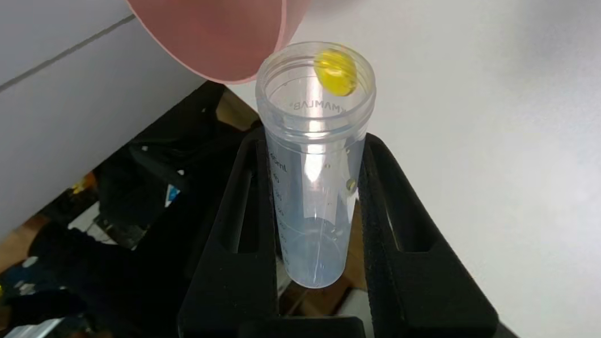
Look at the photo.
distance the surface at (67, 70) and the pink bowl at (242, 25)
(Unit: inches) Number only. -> 9.3
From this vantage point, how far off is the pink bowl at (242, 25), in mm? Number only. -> 262
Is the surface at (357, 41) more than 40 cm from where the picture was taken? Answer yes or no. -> no
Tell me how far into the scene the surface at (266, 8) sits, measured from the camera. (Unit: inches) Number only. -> 10.1
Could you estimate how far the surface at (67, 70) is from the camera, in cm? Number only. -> 37.5
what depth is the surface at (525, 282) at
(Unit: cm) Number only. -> 32.0
